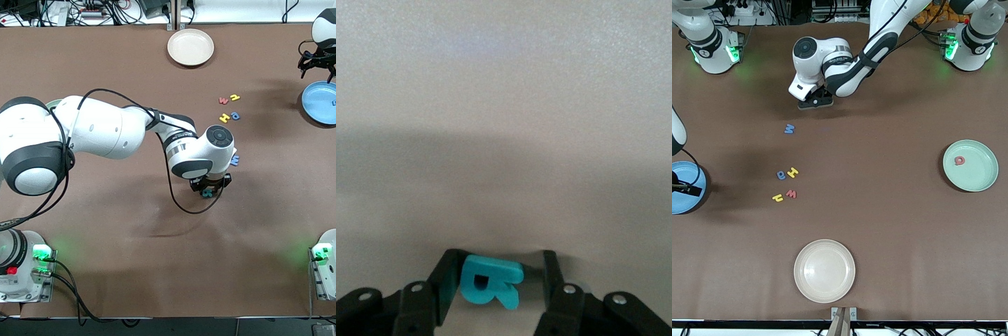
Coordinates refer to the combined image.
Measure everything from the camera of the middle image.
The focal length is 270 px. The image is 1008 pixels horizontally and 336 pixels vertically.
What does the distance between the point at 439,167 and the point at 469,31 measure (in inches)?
2.61

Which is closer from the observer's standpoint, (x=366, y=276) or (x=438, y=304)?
(x=438, y=304)

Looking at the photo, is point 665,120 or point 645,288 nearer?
point 665,120

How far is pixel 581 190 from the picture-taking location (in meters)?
0.140

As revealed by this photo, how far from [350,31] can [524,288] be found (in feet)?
0.521

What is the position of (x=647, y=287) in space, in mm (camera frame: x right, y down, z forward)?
(83, 69, 151)

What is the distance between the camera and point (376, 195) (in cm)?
14.7

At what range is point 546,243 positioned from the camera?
148 mm

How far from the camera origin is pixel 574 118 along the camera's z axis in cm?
13.2

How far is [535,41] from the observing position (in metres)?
0.125

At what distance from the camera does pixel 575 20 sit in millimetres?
121

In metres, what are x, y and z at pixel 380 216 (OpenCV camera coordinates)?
(-0.067, 0.026, 0.150)

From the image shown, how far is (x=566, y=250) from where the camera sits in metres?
0.148

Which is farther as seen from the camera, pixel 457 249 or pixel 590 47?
pixel 457 249

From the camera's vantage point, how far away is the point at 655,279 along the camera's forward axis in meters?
0.150

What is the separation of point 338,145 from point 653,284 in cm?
18.8

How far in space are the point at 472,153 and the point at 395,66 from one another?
5.5 cm
